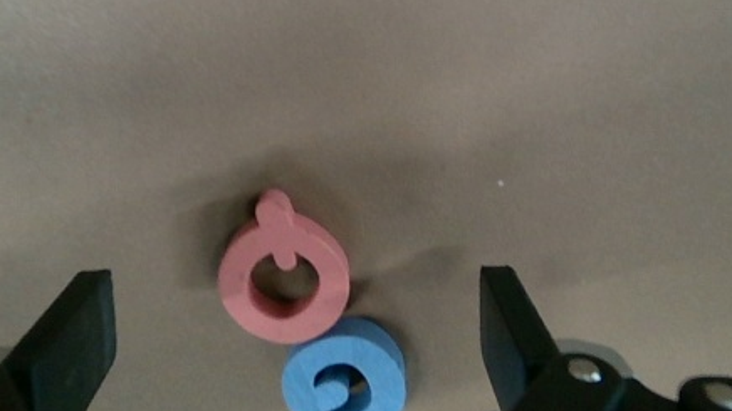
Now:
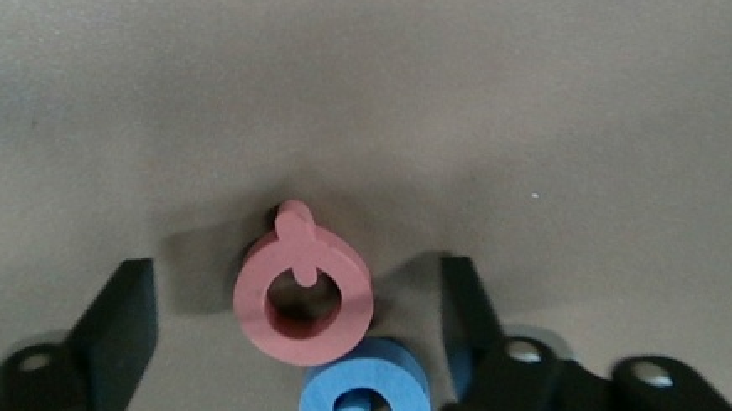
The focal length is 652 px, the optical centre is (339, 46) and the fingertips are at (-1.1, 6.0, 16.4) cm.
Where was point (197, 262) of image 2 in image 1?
[184, 247]
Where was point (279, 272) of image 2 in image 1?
[260, 257]
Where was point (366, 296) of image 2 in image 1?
[343, 278]
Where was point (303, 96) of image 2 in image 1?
[282, 90]
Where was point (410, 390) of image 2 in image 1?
[385, 365]
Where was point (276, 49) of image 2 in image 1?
[257, 47]
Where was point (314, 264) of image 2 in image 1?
[293, 249]
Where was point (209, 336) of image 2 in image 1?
[196, 315]
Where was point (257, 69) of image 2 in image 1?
[238, 66]
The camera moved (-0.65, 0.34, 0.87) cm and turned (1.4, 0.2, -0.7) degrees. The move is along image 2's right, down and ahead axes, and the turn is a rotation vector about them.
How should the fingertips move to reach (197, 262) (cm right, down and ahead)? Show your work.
In image 1: (184, 247)
Lens distortion: small
Corrected for the turn = (184, 247) rotated by (-1.4, -0.2, 0.7) degrees = (178, 263)
Shift in x = 178 - 197 = -19 px
Pixels from centre = 178 - 339 = -161 px
Depth = (focal length * move right - pixels from centre * move ahead) / shift = (652 * (-0.65) - (-161) * 0.87) / (-19) = (-423.8 - (-140.07)) / (-19) = -283.73 / (-19) = 14.9 cm
Right of the camera = (x - centre x) * depth / focal length = (197 - 339) * 14.9 / 652 = -3.2 cm
Down from the camera = (y - centre y) * depth / focal length = (262 - 46) * 14.9 / 652 = 4.9 cm
Offset = (right, down, depth) - fingertips = (-3.2, 4.9, 14.9) - (-1.1, 6.0, 16.4) = (-2.1, -1.1, -1.5) cm
Between the fingers? maybe
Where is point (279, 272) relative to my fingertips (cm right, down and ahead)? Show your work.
In image 1: (260, 257)
Lens distortion: small
Corrected for the turn = (260, 257) rotated by (-1.4, -0.2, 0.7) degrees = (254, 274)
Shift in x = 254 - 279 = -25 px
Pixels from centre = 254 - 339 = -85 px
Depth = (focal length * move right - pixels from centre * move ahead) / shift = (652 * (-0.65) - (-85) * 0.87) / (-25) = (-423.8 - (-73.95)) / (-25) = -349.85 / (-25) = 14.0 cm
Right of the camera = (x - centre x) * depth / focal length = (279 - 339) * 14.0 / 652 = -1.3 cm
Down from the camera = (y - centre y) * depth / focal length = (272 - 46) * 14.0 / 652 = 4.9 cm
Offset = (right, down, depth) - fingertips = (-1.3, 4.9, 14.0) - (-1.1, 6.0, 16.4) = (-0.2, -1.1, -2.4) cm
Between the fingers? maybe
